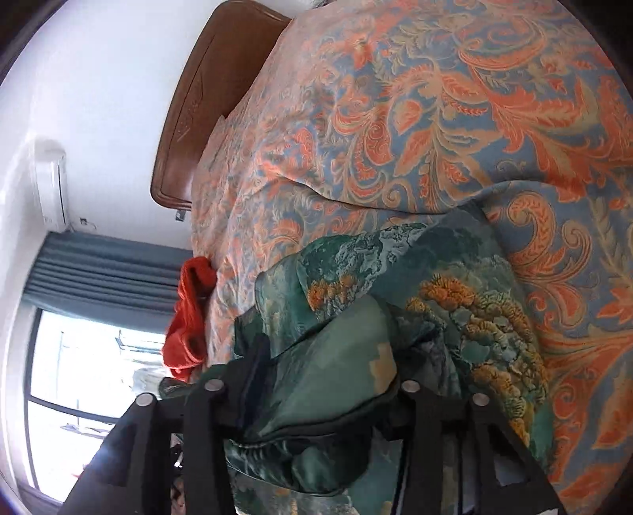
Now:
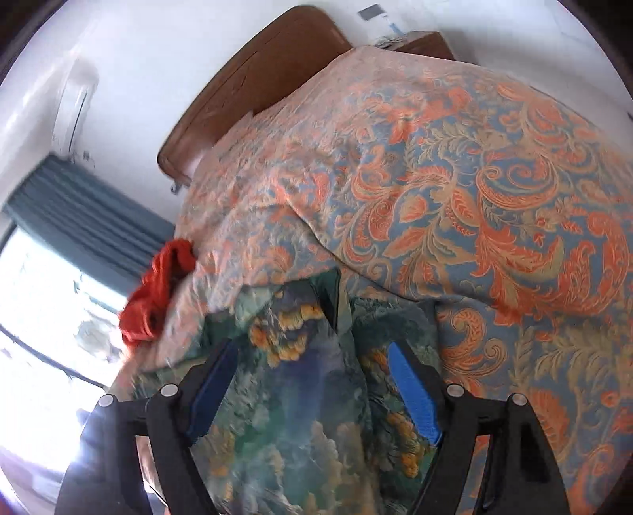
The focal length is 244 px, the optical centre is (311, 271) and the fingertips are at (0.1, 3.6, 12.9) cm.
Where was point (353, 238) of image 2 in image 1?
[355, 175]
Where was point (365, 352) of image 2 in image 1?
[412, 292]
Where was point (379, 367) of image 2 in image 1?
[438, 305]
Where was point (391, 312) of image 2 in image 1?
[428, 229]
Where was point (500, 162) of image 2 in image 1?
[475, 34]
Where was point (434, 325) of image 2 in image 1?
[489, 227]
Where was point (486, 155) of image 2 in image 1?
[457, 34]
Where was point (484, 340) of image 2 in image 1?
[558, 227]
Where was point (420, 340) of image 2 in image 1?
[480, 250]
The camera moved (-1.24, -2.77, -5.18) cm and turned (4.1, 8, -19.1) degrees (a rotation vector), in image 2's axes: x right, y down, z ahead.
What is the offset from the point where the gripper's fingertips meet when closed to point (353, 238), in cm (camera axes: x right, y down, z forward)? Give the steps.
Match in image 1: (355, 175)
Lens distortion: too large to triangulate
Depth: about 28.7 cm
Right of the camera = (x - centre x) * depth / focal length = (353 - 311) * 28.7 / 244 = 4.9 cm
Down from the camera = (y - centre y) * depth / focal length = (238 - 271) * 28.7 / 244 = -3.9 cm
Offset = (right, down, depth) - fingertips = (4.9, -3.9, 28.7) - (0.1, 3.6, 12.9) = (4.8, -7.5, 15.8) cm
Is that point where the fingertips would close? no
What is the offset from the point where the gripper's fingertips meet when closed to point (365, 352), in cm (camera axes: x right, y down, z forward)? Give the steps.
Match in image 1: (412, 292)
Lens distortion: too large to triangulate
Depth: about 18.0 cm
Right of the camera: about 4.2 cm
Down from the camera: about 6.3 cm
Offset = (right, down, depth) - fingertips = (4.2, 6.3, 18.0) - (0.1, 3.6, 12.9) = (4.1, 2.7, 5.1) cm
Is that point where the fingertips would close? no
